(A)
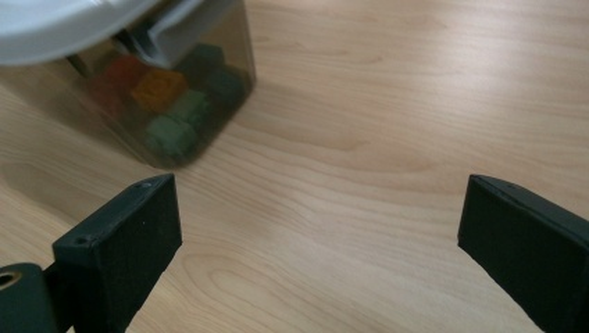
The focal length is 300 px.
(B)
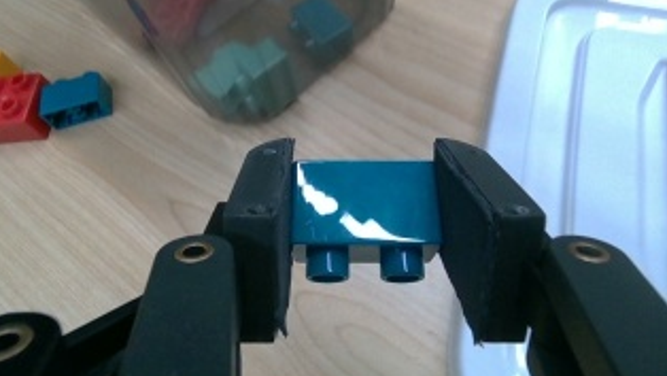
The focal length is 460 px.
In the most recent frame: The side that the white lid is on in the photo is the right.
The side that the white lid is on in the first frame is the left.
